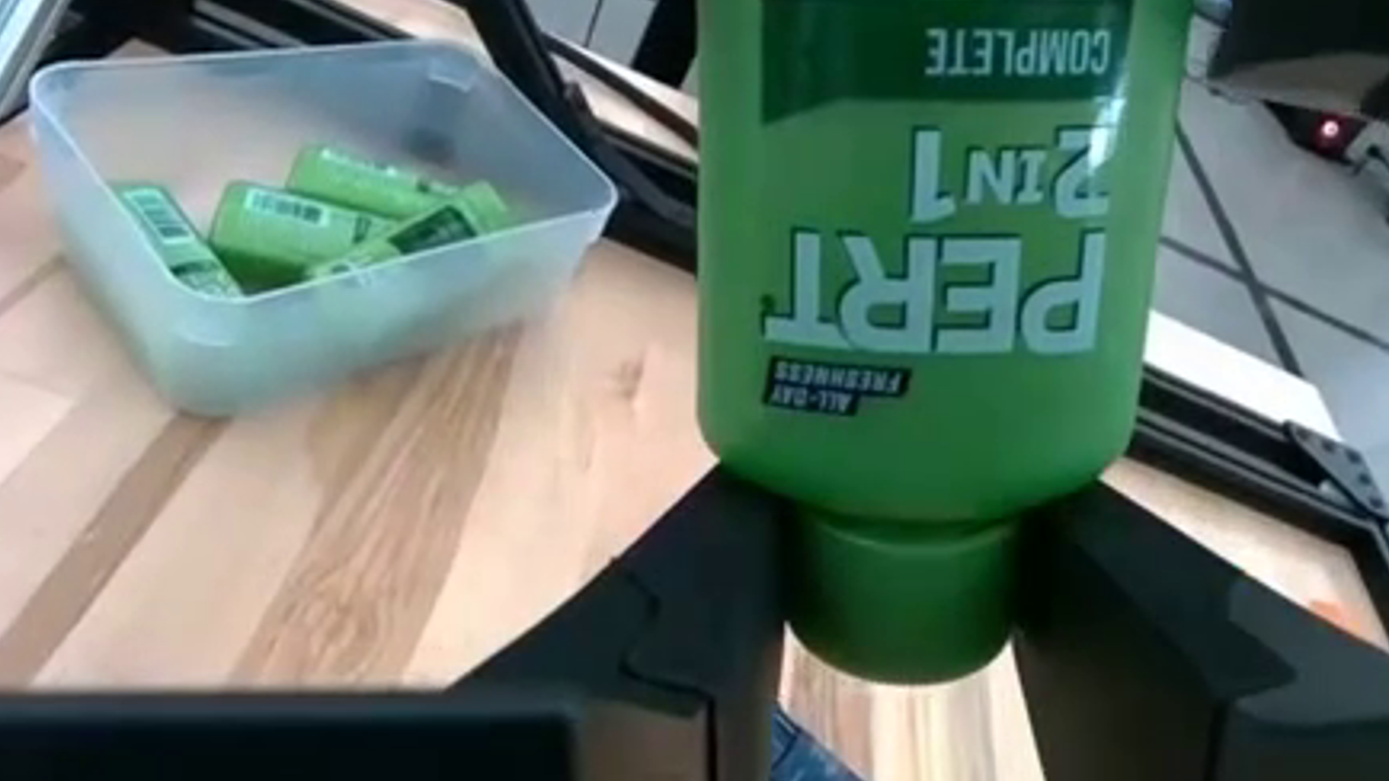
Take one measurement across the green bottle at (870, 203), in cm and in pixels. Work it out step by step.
Real size ~ 3.4 cm
Edges: (702, 203), (1163, 203)
Apparent size = 1163 - 702 = 461 px
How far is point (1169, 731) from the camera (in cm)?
6.5
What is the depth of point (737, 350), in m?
0.08
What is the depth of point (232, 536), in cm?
33.7
